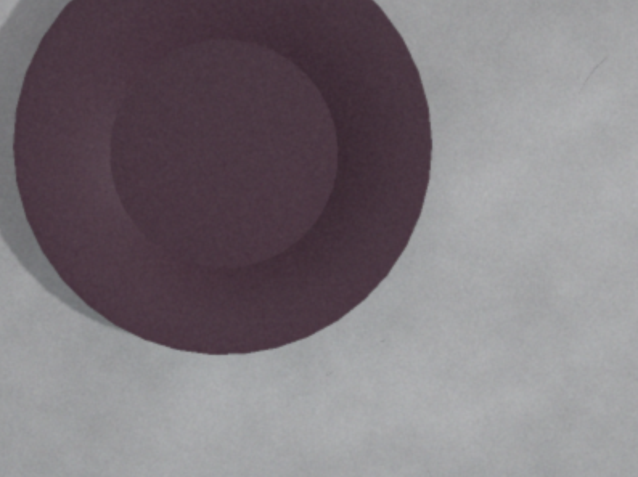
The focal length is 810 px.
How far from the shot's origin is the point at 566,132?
1.135 ft

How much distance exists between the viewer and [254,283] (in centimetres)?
33.8

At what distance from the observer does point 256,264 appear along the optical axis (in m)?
0.339

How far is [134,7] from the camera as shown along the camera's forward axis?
0.982ft

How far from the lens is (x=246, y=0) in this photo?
1.002 feet

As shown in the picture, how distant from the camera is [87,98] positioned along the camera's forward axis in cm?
30.7

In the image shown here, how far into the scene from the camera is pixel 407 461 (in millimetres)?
379

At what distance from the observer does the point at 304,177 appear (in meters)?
0.332
